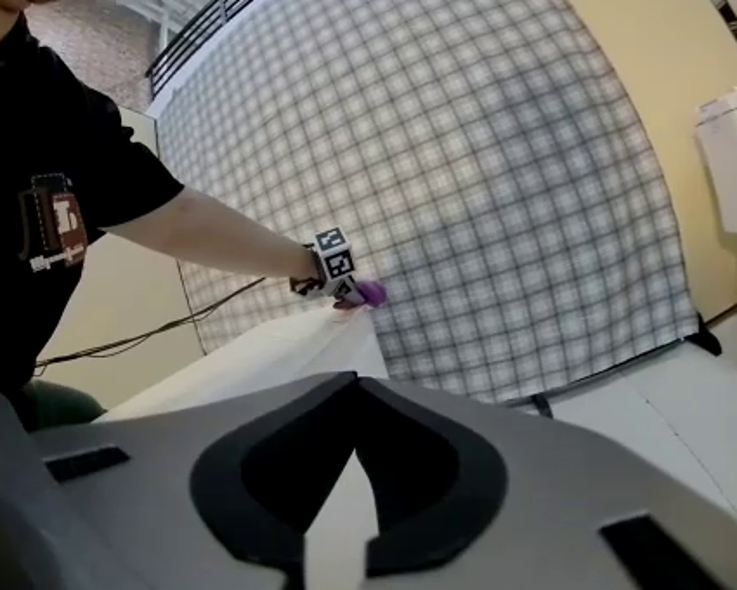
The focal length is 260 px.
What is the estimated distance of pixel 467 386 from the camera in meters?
0.780

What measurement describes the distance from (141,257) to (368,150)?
45.51 inches

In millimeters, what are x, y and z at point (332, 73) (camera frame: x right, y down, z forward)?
(-122, -721, 668)

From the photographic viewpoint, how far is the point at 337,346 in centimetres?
51.0

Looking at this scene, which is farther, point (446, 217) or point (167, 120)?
point (167, 120)

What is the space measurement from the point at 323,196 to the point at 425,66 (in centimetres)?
51.6

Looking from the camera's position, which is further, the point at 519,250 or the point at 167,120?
the point at 167,120

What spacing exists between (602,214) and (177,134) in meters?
1.802

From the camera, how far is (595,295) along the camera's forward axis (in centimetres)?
59.3

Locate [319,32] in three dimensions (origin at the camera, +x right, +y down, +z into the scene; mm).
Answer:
(-176, -919, 636)

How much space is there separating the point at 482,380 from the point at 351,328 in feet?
1.528

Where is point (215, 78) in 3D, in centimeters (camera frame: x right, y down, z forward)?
(-71.0, -95.3, 83.5)

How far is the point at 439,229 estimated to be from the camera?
69.7 cm

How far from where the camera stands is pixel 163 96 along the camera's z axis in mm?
2003

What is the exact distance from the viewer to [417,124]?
0.639m

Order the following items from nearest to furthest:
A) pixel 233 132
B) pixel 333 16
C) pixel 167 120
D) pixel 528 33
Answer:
pixel 528 33
pixel 333 16
pixel 233 132
pixel 167 120

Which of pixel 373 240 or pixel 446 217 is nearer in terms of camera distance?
pixel 446 217

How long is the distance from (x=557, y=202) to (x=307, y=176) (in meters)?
0.751

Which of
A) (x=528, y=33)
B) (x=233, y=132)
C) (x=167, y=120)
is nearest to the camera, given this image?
(x=528, y=33)

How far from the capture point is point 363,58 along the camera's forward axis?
625 millimetres

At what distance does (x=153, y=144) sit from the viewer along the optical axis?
3.536 ft

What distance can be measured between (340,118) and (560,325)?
901 millimetres

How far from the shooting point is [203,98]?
88.8 cm
